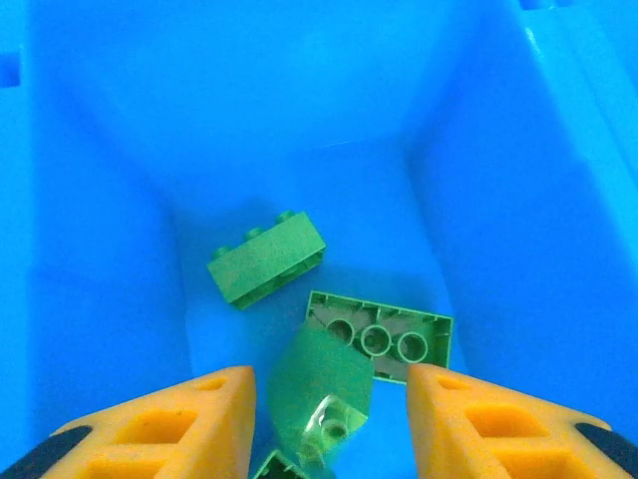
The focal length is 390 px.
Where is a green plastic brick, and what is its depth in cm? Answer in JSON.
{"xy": [273, 256], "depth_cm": 16.3}
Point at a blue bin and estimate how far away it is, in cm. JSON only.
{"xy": [453, 142], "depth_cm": 15.8}
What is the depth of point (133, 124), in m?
0.150
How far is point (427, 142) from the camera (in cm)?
18.1
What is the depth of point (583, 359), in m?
0.109
